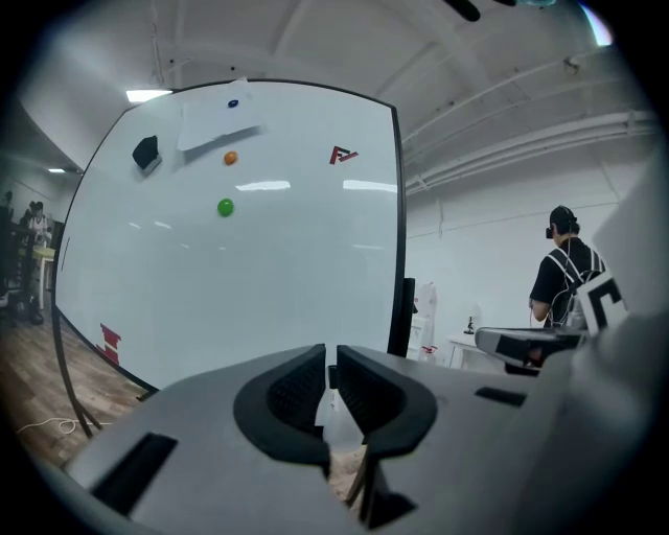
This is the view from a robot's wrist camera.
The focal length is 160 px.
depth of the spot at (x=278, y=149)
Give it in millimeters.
286 millimeters, roughly.
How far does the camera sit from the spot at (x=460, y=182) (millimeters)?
Its depth is about 2033 millimeters.
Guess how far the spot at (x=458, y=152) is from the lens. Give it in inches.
Close to 73.3 inches.
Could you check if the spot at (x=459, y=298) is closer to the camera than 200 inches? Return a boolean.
True
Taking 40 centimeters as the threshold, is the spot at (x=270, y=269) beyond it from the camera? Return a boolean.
False
